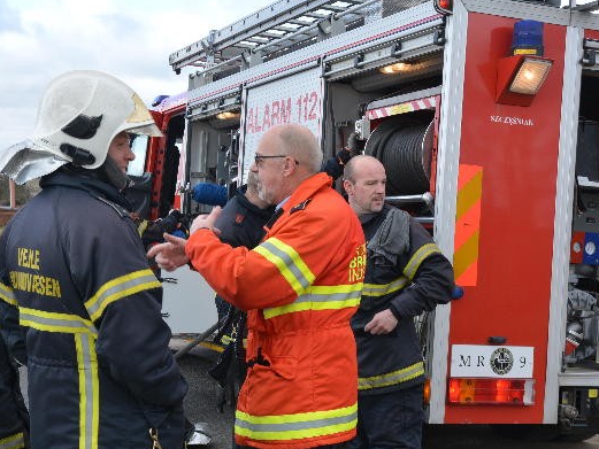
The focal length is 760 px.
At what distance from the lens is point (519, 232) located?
4.01 m

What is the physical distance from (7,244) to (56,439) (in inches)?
23.1

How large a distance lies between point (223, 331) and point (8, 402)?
4.24ft

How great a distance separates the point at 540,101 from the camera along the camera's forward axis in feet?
13.2

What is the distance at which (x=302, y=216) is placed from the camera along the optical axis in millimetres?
2601

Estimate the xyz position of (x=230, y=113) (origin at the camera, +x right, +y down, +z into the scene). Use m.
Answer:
(-0.60, -0.97, 6.64)

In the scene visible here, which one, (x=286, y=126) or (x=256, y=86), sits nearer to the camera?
(x=286, y=126)

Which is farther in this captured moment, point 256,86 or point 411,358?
point 256,86

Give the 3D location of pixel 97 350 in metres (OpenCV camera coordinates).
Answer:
(-0.52, 0.33, 1.93)

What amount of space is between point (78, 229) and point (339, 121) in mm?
3220

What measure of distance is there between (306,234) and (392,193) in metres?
2.49

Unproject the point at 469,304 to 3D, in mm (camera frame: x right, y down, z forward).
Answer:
(864, 410, 3936)

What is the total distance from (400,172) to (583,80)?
1.30 m

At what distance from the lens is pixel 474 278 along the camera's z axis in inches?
155

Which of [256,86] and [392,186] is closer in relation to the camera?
[392,186]

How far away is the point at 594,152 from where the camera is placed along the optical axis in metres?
4.86

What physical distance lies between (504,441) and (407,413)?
258 centimetres

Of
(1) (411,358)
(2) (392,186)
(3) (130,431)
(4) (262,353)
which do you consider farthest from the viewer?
(2) (392,186)

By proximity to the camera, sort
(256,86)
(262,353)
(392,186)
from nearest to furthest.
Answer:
(262,353) → (392,186) → (256,86)

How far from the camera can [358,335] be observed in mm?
3713

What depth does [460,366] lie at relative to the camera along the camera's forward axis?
3926mm

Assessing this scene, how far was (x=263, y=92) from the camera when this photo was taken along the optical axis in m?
5.71

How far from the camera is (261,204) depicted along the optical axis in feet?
10.9
